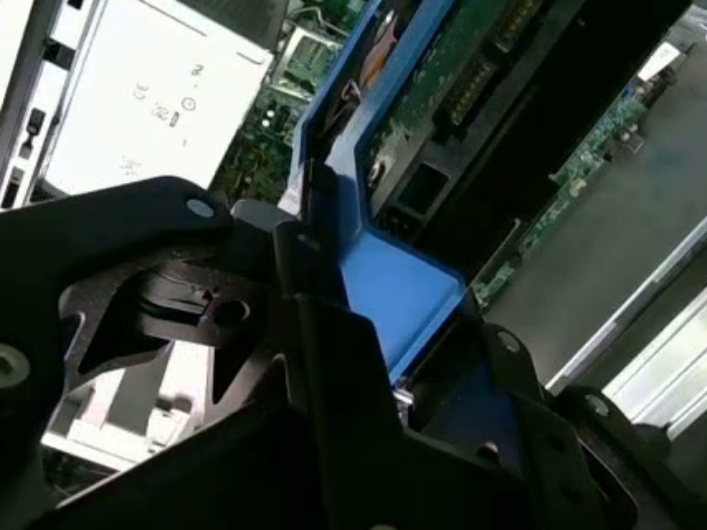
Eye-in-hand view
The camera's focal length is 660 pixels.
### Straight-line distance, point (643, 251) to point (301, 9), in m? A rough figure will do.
A string stretched from point (643, 251) to point (301, 9) would measure 0.26 metres.

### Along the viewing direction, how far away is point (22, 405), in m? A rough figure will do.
Seen from the camera, point (22, 405) lies at a depth of 0.06 metres.

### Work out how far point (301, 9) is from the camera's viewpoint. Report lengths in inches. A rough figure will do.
Measured from the camera, point (301, 9) is 16 inches away.

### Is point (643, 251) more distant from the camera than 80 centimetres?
no

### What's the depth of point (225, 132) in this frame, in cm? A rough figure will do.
From where the picture was taken, point (225, 132) is about 32 centimetres away.

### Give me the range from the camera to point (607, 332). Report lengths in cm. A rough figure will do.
In this image, the depth of point (607, 332) is roughly 38 centimetres.

